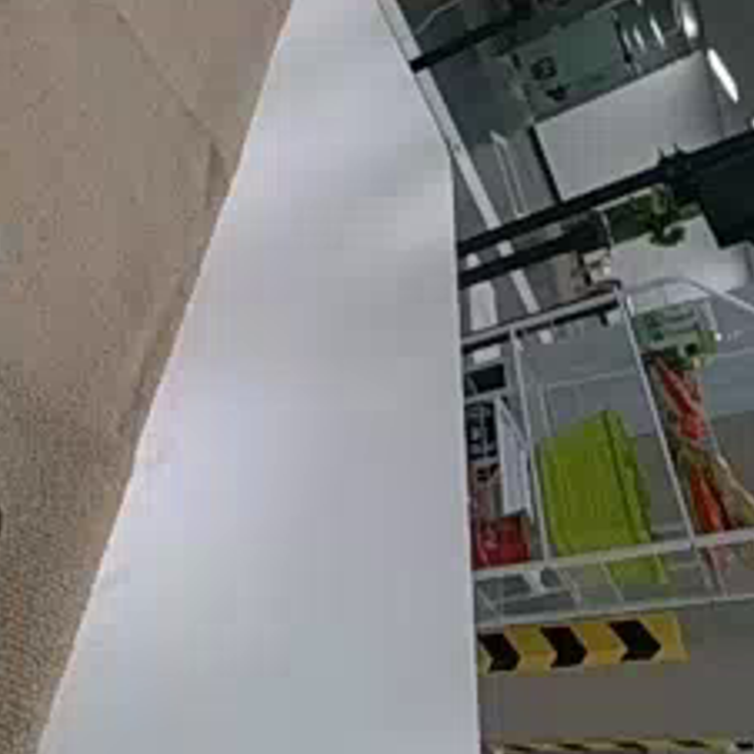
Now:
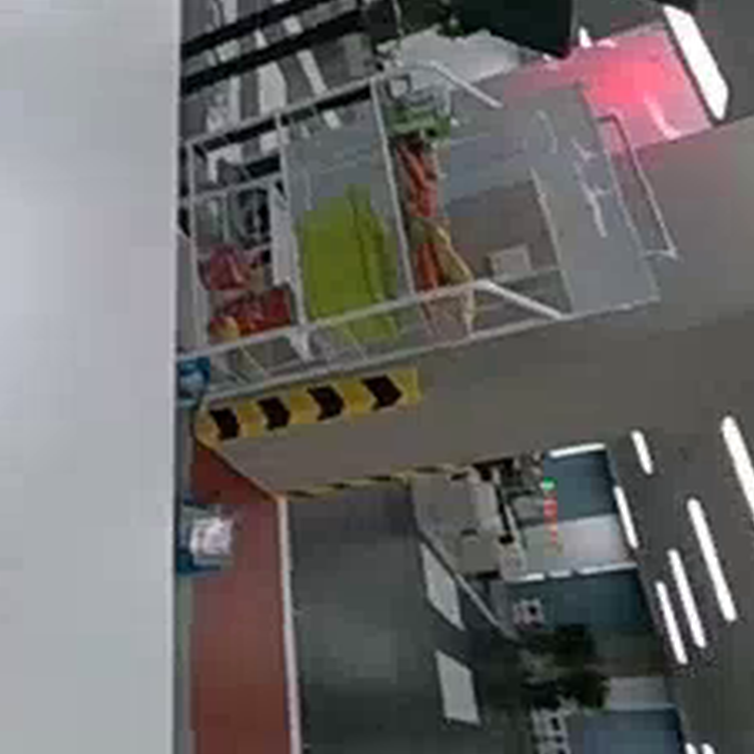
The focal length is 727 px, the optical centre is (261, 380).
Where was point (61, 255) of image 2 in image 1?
[364, 526]
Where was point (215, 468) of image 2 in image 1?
hidden
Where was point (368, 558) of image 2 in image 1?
out of view
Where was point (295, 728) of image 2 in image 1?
out of view
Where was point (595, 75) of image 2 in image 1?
out of view
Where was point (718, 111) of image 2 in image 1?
out of view
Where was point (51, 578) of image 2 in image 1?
out of view
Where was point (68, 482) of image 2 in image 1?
out of view
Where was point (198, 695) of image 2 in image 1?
out of view
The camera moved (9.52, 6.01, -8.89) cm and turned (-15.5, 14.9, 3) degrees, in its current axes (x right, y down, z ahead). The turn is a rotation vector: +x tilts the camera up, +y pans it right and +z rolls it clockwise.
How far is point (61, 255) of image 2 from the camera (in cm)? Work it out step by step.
In image 1: (364, 526)
Lens distortion: small
Corrected for the turn = (364, 526) rotated by (15.5, -14.9, -3) degrees = (175, 326)
Shift in x = 175 − 61 = 114 px
Pixels from centre = 175 − 261 = -86 px
Depth = (focal length × move right − pixels from centre × move ahead) ÷ shift = (727 × 9.52 − (-86) × (-8.89)) ÷ 114 = (6921.04 − 764.54) ÷ 114 = 6156.5 ÷ 114 = 54.0 cm
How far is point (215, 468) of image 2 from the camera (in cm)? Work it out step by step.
In image 1: hidden, so can't triangulate
Estimated depth ≈ 282.0 cm
